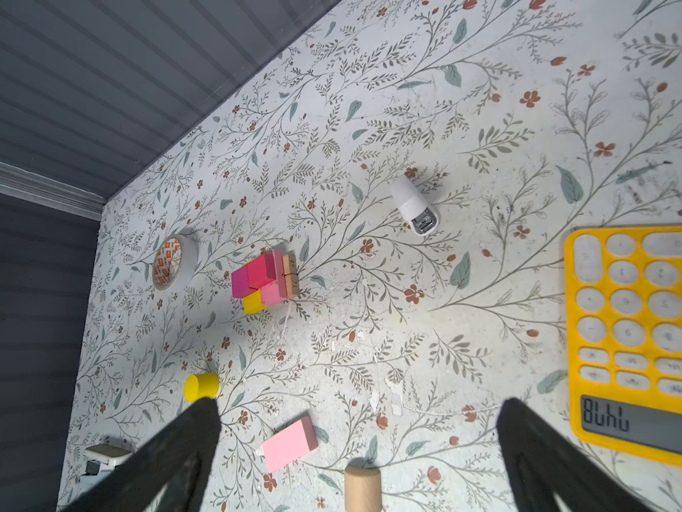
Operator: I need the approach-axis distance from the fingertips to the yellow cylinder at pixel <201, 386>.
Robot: 19.5cm
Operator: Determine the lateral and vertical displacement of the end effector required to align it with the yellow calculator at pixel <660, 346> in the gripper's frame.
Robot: Right 19.3cm; down 4.6cm
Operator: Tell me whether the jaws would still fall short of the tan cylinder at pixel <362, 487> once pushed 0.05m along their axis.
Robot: Yes
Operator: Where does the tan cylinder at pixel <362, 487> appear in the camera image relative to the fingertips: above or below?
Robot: Below
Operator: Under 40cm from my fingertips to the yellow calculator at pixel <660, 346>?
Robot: Yes
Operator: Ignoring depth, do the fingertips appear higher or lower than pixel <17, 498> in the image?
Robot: Higher
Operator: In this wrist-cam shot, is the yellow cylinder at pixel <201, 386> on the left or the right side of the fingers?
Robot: Left
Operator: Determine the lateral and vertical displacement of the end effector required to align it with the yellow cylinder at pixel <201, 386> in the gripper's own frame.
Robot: Left 19.9cm; down 22.5cm
